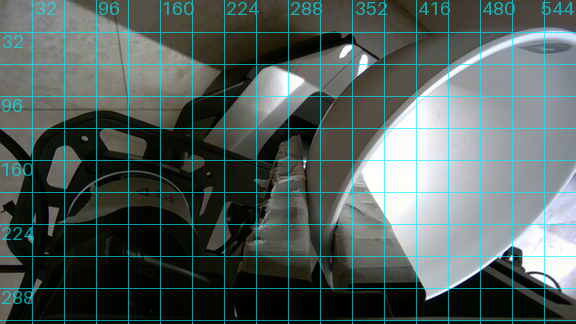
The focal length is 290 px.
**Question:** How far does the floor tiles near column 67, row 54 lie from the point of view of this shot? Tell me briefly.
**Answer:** Depth: 0.552 metres.

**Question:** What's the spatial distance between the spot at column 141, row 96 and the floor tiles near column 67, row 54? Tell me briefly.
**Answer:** About 0.143 metres.

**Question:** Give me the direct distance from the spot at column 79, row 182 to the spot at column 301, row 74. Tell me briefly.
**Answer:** Somewhere around 0.334 metres.

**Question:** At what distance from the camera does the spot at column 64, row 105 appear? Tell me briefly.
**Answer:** Estimated at 0.591 metres.

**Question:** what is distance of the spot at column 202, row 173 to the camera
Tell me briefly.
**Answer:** 0.281 metres.

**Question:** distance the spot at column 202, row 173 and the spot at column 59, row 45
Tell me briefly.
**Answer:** Estimated: 0.490 metres.

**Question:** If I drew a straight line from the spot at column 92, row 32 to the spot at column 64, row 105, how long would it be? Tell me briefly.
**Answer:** Roughly 0.160 metres in a straight line.

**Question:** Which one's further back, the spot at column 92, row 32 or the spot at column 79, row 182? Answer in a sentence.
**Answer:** The spot at column 92, row 32, it's more distant.

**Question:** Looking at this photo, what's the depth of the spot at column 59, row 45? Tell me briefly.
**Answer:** Around 0.541 metres.

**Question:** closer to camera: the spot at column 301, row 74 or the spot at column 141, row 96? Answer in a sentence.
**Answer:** The spot at column 301, row 74 is closer.

